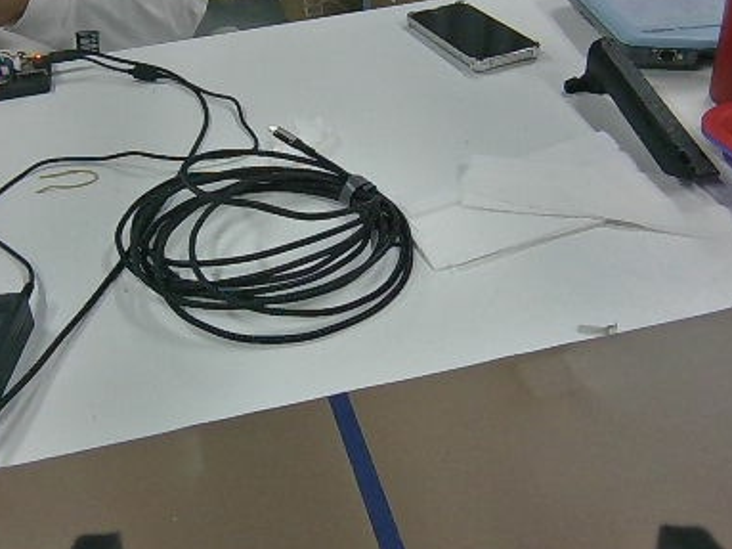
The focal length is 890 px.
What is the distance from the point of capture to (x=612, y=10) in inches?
36.54

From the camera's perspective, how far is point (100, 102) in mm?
906

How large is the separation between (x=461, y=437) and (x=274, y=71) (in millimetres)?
606

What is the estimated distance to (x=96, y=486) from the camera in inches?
16.30

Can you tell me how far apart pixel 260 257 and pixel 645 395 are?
30.4 centimetres

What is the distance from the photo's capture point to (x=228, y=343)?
1.975 feet

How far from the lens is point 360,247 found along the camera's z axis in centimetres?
66.3

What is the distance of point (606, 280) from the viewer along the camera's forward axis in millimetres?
632

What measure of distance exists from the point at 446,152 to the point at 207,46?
0.370m

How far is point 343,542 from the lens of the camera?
386mm

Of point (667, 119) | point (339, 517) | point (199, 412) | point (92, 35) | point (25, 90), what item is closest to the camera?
point (339, 517)

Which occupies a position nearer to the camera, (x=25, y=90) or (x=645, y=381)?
(x=645, y=381)

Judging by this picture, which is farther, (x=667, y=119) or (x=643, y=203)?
(x=667, y=119)

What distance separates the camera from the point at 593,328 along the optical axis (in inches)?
23.46

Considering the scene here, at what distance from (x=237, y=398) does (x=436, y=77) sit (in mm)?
464

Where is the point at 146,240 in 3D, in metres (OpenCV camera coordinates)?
(-0.172, -0.027, 0.688)

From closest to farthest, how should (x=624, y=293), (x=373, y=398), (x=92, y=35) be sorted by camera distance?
(x=373, y=398) < (x=624, y=293) < (x=92, y=35)

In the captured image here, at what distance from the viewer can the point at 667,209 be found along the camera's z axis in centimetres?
69.1

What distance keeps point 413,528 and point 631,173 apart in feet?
1.443

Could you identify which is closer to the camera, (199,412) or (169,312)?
(199,412)

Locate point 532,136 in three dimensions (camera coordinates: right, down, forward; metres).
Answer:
(0.147, -0.122, 0.792)

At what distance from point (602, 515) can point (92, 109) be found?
68.8cm

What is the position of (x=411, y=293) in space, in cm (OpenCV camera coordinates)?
(3.2, 1.3, 63.2)
